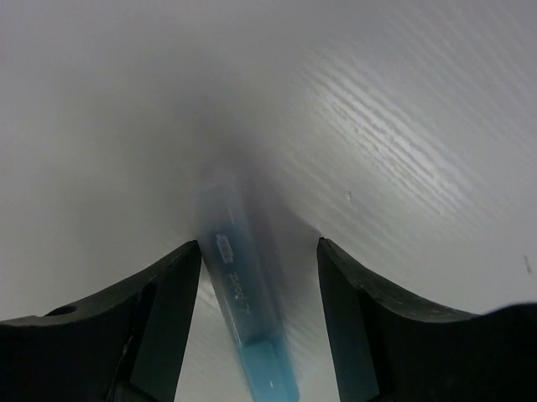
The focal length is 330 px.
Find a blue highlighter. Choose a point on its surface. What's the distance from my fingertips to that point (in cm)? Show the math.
Where the fingertips would meet: at (258, 246), depth ≈ 14.9 cm
Blue highlighter: at (232, 259), depth ≈ 14.7 cm
Forward = object depth − fingertip depth = 14.7 − 14.9 = -0.2 cm
Right of the fingertips ≈ -1.2 cm
Down from the fingertips ≈ 0.6 cm
Distance = √(forward² + right² + down²) = √((-0.2)² + (-1.2)² + 0.6²) = 1.4 cm
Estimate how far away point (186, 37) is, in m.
0.129
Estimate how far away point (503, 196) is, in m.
0.142
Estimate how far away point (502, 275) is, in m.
0.152
